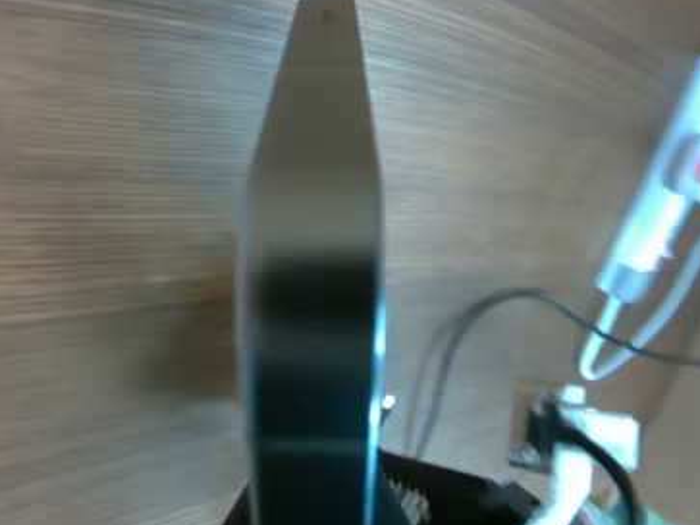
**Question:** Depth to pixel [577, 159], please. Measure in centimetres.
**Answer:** 43.0 centimetres

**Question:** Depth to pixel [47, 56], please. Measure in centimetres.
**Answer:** 18.5 centimetres

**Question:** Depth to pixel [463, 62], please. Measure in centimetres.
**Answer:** 31.1 centimetres

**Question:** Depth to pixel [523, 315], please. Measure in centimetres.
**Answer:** 48.2 centimetres

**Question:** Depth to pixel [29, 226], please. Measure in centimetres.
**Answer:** 20.4 centimetres

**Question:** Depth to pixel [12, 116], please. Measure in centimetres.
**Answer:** 18.6 centimetres

